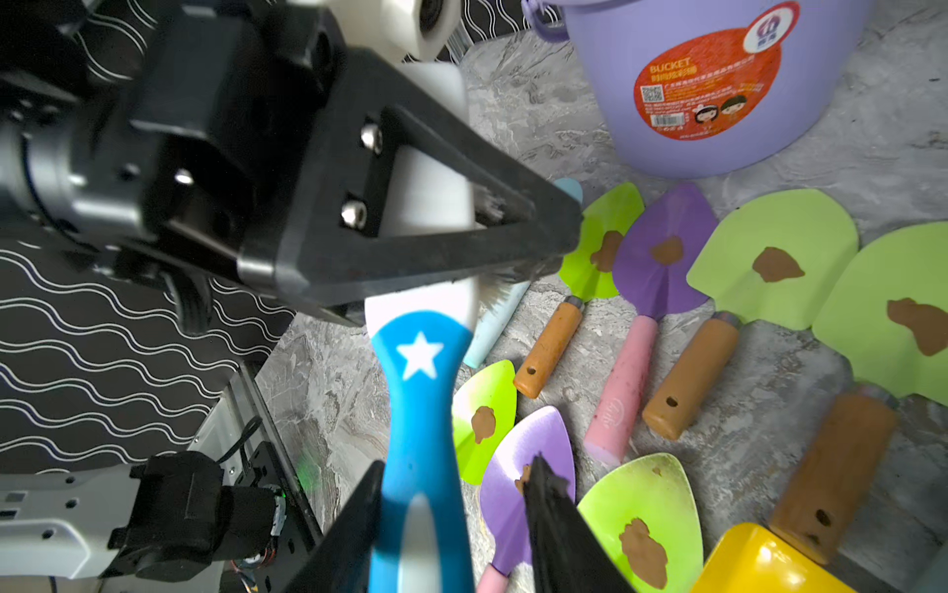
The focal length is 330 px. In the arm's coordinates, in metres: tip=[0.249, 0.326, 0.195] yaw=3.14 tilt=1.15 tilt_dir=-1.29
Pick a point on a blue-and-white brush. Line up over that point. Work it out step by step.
Blue-and-white brush: at (418, 384)
Where the gripper would land: (476, 482)
Gap right in the image ≈ -0.001 m
Gap up in the image ≈ 0.018 m
Image right, in the arm's axes = (cos(yaw), sin(yaw)) = (cos(3.14), sin(3.14)) = (-1.000, 0.002)
Image up, in the arm's axes = (-sin(yaw), cos(yaw)) = (-0.002, -1.000)
Move = gap right × image right + gap up × image up = -0.001 × (-1.000, 0.002) + 0.018 × (-0.002, -1.000) = (0.001, -0.018) m
New position = tip + move = (0.249, 0.326) + (0.001, -0.018) = (0.250, 0.308) m
Distance to move = √(0.001² + (-0.018)²) = 0.018 m
Lined up to begin with (within 0.02 m)? 0.018 < 0.02, so yes
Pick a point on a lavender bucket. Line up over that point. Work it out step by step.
Lavender bucket: at (719, 102)
Where the gripper would land: (476, 482)
Gap right in the image ≈ 0.135 m
Gap up in the image ≈ 0.205 m
Image right, in the arm's axes = (cos(yaw), sin(yaw)) = (cos(3.14), sin(3.14)) = (-1.000, 0.002)
Image up, in the arm's axes = (-sin(yaw), cos(yaw)) = (-0.002, -1.000)
Move = gap right × image right + gap up × image up = 0.135 × (-1.000, 0.002) + 0.205 × (-0.002, -1.000) = (-0.135, -0.205) m
New position = tip + move = (0.249, 0.326) + (-0.135, -0.205) = (0.114, 0.121) m
Distance to move = √((-0.135)² + (-0.205)²) = 0.245 m
Lined up to begin with (within 0.02 m)? 0.245 ≥ 0.02, so no
